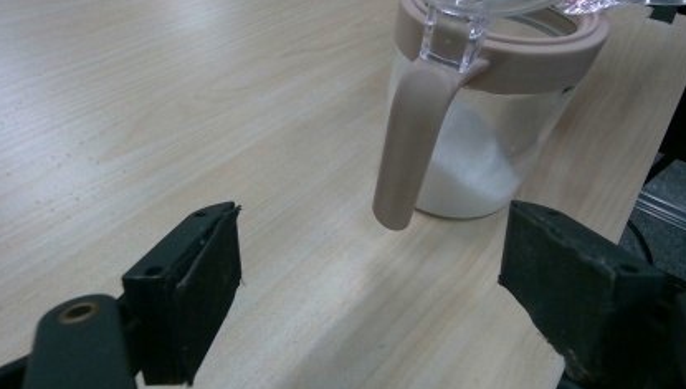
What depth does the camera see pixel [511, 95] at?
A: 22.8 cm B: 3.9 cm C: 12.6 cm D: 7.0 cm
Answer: C
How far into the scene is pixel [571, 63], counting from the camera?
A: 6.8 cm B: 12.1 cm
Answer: B
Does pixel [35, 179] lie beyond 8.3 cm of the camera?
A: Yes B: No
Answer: A
